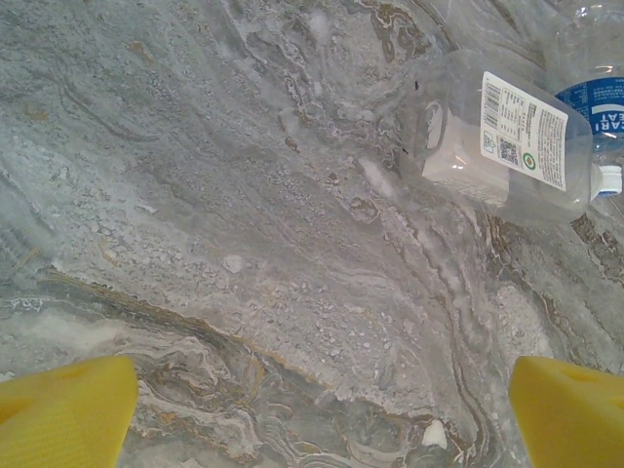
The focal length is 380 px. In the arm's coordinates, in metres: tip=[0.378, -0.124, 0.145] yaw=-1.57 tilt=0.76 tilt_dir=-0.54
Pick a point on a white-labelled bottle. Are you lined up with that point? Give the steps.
White-labelled bottle: pixel (507, 136)
Spot straight below the gripper: (218, 338)
Offset right in the image ~ 0.169 m
Offset up in the image ~ 0.126 m
Image right, in the arm's axes = (cos(yaw), sin(yaw)) = (cos(-1.57), sin(-1.57)) = (0.001, -1.000)
Image up, in the arm's axes = (-sin(yaw), cos(yaw)) = (1.000, 0.001)
Move = offset right * image right + offset up * image up = 0.169 * (0.001, -1.000) + 0.126 * (1.000, 0.001) = (0.126, -0.169) m
Target = tip + move = (0.378, -0.124) + (0.126, -0.169) = (0.504, -0.293) m
Distance to move = sqrt(0.126**2 + (-0.169)**2) = 0.211 m
Lined up (within 0.02 m)? 0.211 >= 0.02, so no
